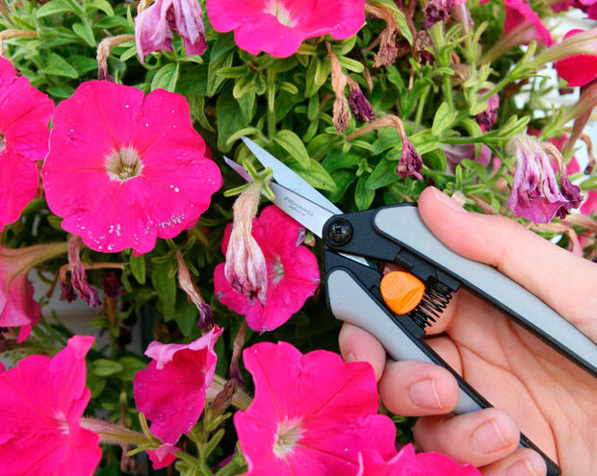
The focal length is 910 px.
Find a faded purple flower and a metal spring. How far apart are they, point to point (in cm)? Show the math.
Faded purple flower: at (533, 183), depth ≈ 33.6 cm
Metal spring: at (431, 304), depth ≈ 34.3 cm
Difference across the image ≈ 5.9 cm
Depth difference = 34.3 − 33.6 = 0.7 cm
Total distance = √(difference across the image² + depth difference²) = √(5.9² + 0.7²) = 5.9 cm
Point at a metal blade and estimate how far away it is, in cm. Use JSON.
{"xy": [290, 177], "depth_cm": 34.6}
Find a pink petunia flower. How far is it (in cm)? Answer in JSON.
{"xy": [126, 167], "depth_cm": 34.2}
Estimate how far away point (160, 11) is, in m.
0.314
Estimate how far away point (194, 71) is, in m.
0.355
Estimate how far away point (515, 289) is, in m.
0.328
